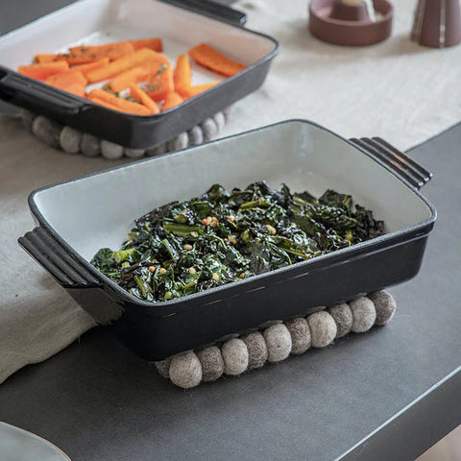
[INFO] the felt ball trivet at (278, 341) camera depth: 992 mm
[INFO] less depth (the point at (96, 211) vs the carrot stick at (120, 65)): The point at (96, 211)
[INFO] farther from lens, the black rectangular baking dish at (232, 166) or the roasted carrot at (89, 54): The roasted carrot
[INFO] the point at (96, 211) ↔ the roasted carrot at (89, 54) distance: 304 mm
